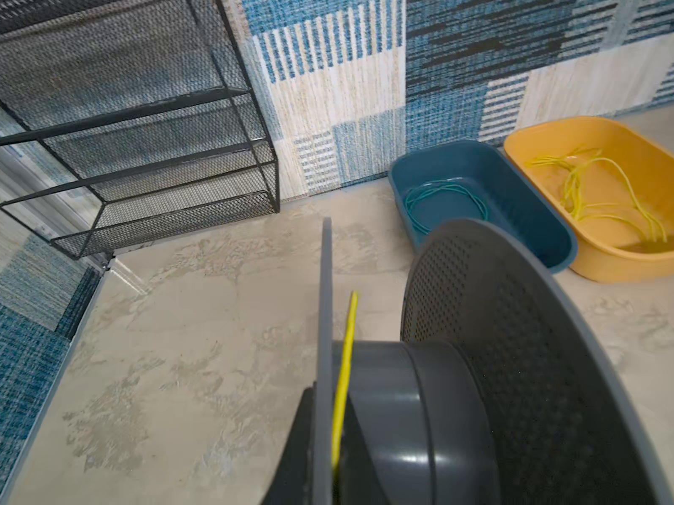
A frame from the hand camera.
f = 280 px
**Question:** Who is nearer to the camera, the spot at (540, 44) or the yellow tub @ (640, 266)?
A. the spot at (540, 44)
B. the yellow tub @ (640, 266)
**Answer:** B

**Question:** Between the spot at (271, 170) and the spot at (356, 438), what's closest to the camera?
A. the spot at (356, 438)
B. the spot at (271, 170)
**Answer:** A

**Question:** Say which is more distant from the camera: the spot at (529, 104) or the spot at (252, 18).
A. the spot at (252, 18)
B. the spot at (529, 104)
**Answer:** B

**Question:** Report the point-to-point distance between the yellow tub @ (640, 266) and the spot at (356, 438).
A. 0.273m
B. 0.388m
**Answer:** B

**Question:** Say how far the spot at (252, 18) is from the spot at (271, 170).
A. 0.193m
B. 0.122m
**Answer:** A

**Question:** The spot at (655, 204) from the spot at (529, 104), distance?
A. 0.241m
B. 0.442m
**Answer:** A

